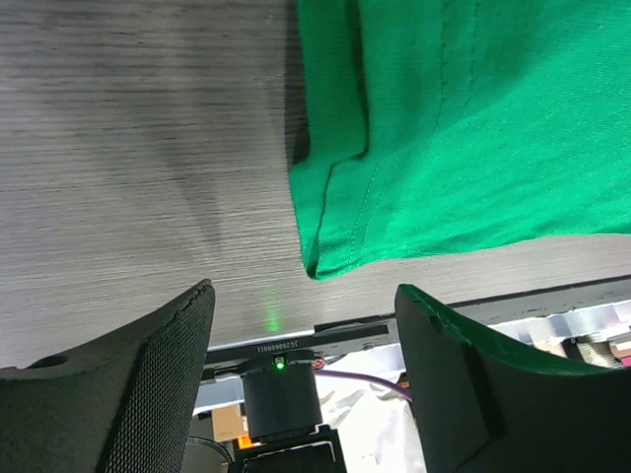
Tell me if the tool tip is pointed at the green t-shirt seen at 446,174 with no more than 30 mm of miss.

No

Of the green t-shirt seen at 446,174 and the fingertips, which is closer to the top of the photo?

The green t-shirt seen at 446,174

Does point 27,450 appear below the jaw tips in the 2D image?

Yes

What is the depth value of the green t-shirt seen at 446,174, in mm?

127

